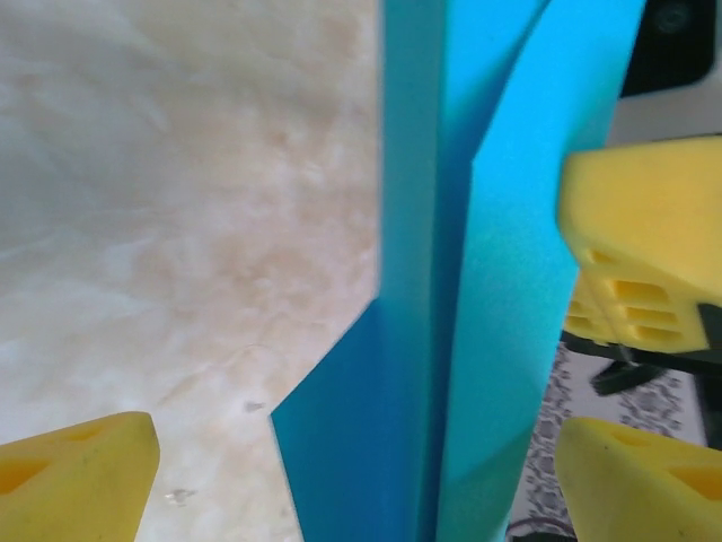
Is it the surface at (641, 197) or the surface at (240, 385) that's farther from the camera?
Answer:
the surface at (240, 385)
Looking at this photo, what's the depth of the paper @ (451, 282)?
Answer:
2.6 in
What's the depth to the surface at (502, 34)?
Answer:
2.5 in
